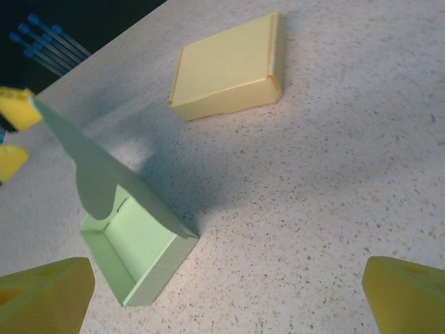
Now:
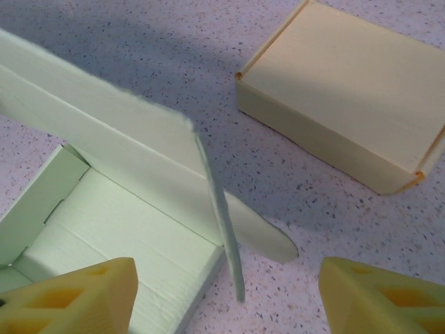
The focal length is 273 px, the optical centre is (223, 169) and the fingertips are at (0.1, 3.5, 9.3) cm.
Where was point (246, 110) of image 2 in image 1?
[190, 118]
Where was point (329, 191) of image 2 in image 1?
[252, 121]
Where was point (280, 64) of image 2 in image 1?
[186, 83]
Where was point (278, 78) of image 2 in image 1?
[189, 89]
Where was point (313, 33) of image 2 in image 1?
[193, 58]
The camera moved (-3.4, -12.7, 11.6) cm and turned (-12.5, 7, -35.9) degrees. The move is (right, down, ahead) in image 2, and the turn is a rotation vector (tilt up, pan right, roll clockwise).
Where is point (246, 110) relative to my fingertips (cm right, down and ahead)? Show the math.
Match in image 1: (190, 118)
Lens distortion: small
Without the rotation = (190, 118) rotated by (12.5, -7, 35.9) degrees = (213, 34)
Shift in y = 34 − 110 = -76 px
Pixels from centre = 34 − 169 = -135 px
Depth = (focal length × move down − pixels from centre × move ahead) ÷ shift = (273 × (-12.7) − (-135) × 11.6) ÷ (-76) = (-3467.1 − (-1566)) ÷ (-76) = -1901.1 ÷ (-76) = 25.0 cm
Right of the camera = (x − centre x) × depth ÷ focal length = (246 − 223) × 25.0 ÷ 273 = 2.1 cm
Down from the camera = (y − centre y) × depth ÷ focal length = (110 − 169) × 25.0 ÷ 273 = -5.4 cm
From the fingertips = (right, down, depth) − fingertips = (2.1, -5.4, 25.0) − (0.1, 3.5, 9.3) = (2.0, -8.9, 15.7) cm
Between the fingers? no
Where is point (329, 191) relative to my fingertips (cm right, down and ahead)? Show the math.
Match in image 1: (252, 121)
Lens distortion: small
Without the rotation = (252, 121) rotated by (12.5, -7, 35.9) degrees = (263, 79)
Shift in y = 79 − 191 = -112 px
Pixels from centre = 79 − 169 = -90 px
Depth = (focal length × move down − pixels from centre × move ahead) ÷ shift = (273 × (-12.7) − (-90) × 11.6) ÷ (-112) = (-3467.1 − (-1044)) ÷ (-112) = -2423.1 ÷ (-112) = 21.6 cm
Right of the camera = (x − centre x) × depth ÷ focal length = (329 − 223) × 21.6 ÷ 273 = 8.4 cm
Down from the camera = (y − centre y) × depth ÷ focal length = (191 − 169) × 21.6 ÷ 273 = 1.7 cm
From the fingertips = (right, down, depth) − fingertips = (8.4, 1.7, 21.6) − (0.1, 3.5, 9.3) = (8.3, -1.8, 12.3) cm
Between the fingers? no
